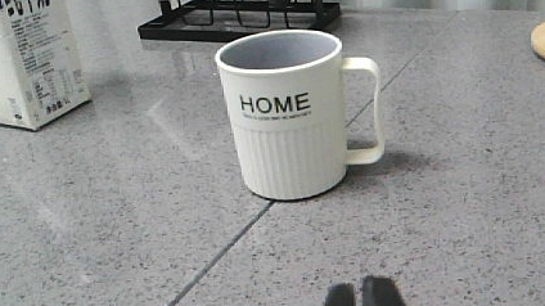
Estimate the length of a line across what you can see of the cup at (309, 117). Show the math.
Real span ≈ 11.6 cm
Edge pixels: (289, 30), (326, 191)
Span in the image = √((326 − 289)² + (191 − 30)²) = 165 px
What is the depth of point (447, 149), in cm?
48.2
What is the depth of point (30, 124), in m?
0.561
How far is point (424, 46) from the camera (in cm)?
68.1
